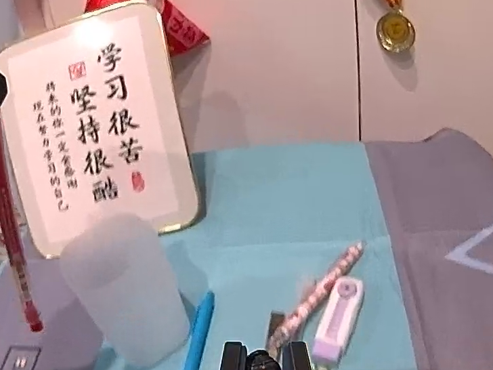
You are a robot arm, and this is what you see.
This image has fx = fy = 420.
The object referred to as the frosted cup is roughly 113 mm long.
